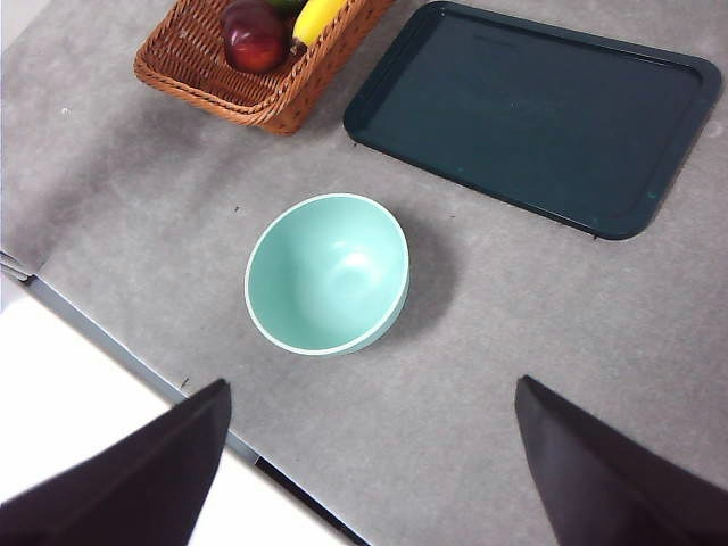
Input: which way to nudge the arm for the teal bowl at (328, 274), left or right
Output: left
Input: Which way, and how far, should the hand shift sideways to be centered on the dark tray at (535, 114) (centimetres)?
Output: right by 12.9 centimetres
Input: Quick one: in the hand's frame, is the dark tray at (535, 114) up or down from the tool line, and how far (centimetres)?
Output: up by 4.1 centimetres
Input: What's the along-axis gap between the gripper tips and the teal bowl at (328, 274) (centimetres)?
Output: 26.2 centimetres
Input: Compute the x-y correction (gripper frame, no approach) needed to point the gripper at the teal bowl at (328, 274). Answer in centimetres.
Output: left by 3.5 centimetres, down by 7.3 centimetres
